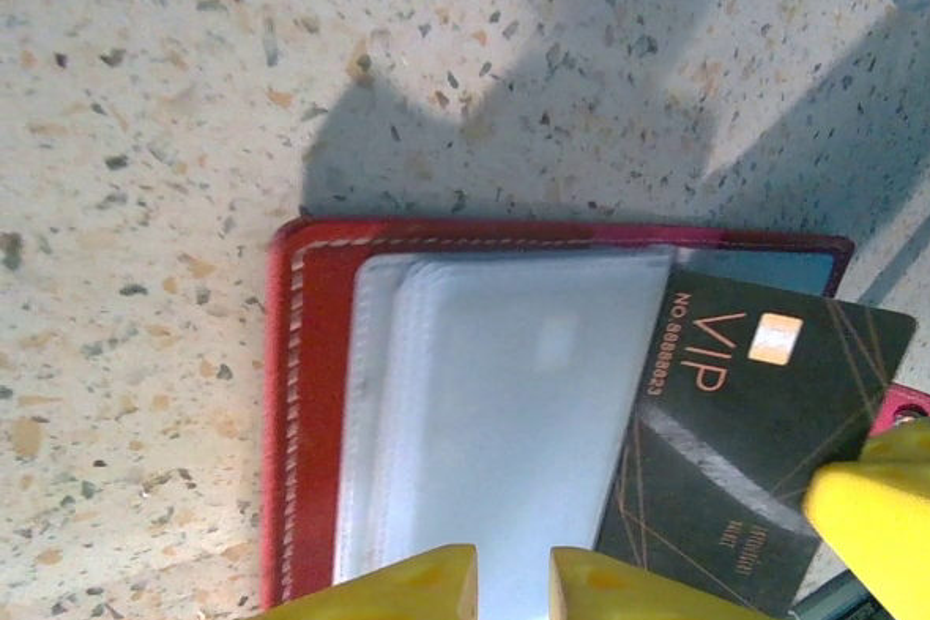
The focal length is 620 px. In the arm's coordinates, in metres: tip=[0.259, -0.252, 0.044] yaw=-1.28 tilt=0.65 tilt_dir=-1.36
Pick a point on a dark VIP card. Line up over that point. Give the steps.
Dark VIP card: pixel (741, 433)
Where the gripper would land: (429, 486)
Offset right in the picture ≈ 0.070 m
Offset up in the picture ≈ -0.010 m (measured in the arm's xy plane; from this camera angle, the point appears above the landing spot)
Picture right, in the arm's axes = (cos(yaw), sin(yaw)) = (cos(-1.28), sin(-1.28)) = (0.287, -0.958)
Picture up, in the arm's axes = (-sin(yaw), cos(yaw)) = (0.958, 0.287)
Move = offset right * picture right + offset up * picture up = 0.070 * (0.287, -0.958) + (-0.010) * (0.958, 0.287) = (0.011, -0.070) m
Goal = tip + move = (0.259, -0.252) + (0.011, -0.070) = (0.270, -0.322) m
Length of the move = sqrt(0.011^2 + (-0.070)^2) = 0.071 m
Lined up already (within 0.02 m)? 0.071 >= 0.02, so no
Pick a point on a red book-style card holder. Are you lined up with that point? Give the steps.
Red book-style card holder: pixel (308, 417)
Where the gripper would land: (429, 486)
Offset right in the picture ≈ -0.018 m
Offset up in the picture ≈ 0.021 m
Picture right, in the arm's axes = (cos(yaw), sin(yaw)) = (cos(-1.28), sin(-1.28)) = (0.287, -0.958)
Picture up, in the arm's axes = (-sin(yaw), cos(yaw)) = (0.958, 0.287)
Move = offset right * picture right + offset up * picture up = -0.018 * (0.287, -0.958) + 0.021 * (0.958, 0.287) = (0.015, 0.023) m
Goal = tip + move = (0.259, -0.252) + (0.015, 0.023) = (0.274, -0.229) m
Length of the move = sqrt(0.015^2 + 0.023^2) = 0.027 m
Lined up (within 0.02 m)? 0.027 >= 0.02, so no
